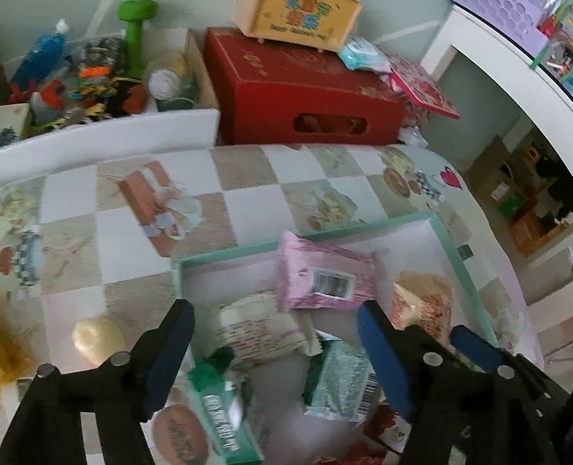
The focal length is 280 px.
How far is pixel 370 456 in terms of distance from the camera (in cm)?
15.7

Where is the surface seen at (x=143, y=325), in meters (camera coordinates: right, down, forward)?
(-0.107, 0.071, 0.181)

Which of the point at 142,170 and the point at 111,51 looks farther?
the point at 111,51

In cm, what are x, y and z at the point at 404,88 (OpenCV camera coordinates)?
(23.3, -27.9, 45.1)

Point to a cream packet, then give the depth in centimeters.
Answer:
(262,324), 18.8 centimeters

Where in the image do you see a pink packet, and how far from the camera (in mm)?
(325, 279), 195 mm

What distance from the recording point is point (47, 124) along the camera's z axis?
0.860 feet

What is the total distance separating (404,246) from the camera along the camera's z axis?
293mm

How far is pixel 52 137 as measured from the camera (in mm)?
191

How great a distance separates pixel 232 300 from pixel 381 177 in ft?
0.827

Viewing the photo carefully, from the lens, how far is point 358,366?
0.181m

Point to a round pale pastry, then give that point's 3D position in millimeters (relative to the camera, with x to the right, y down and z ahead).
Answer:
(97, 335), at (-119, 66, 138)

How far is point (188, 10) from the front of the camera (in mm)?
365

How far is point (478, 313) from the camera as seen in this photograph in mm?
254

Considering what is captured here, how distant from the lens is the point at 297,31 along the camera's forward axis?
401mm

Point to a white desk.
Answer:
(514,54)

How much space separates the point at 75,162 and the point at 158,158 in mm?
98

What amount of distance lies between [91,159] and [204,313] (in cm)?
20.5

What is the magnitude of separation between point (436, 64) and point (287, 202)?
0.623 m

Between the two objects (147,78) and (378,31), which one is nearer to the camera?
(147,78)

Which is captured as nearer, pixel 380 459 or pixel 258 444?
pixel 258 444
